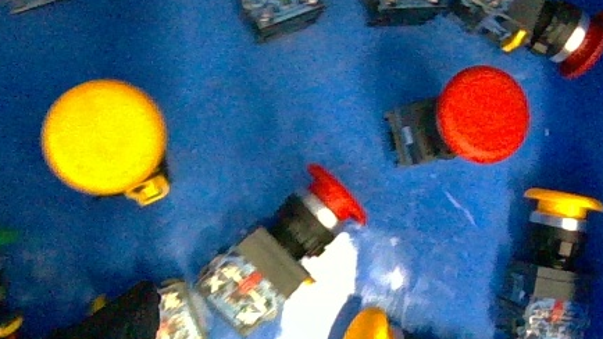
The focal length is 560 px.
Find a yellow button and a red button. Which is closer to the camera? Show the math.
Yellow button: at (104, 127), depth ≈ 18.5 cm
Red button: at (481, 106), depth ≈ 21.7 cm
Comparison: 18.5 < 21.7
Closer: yellow button
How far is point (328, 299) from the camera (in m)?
0.26
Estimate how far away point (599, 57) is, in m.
0.28
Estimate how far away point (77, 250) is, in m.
0.24
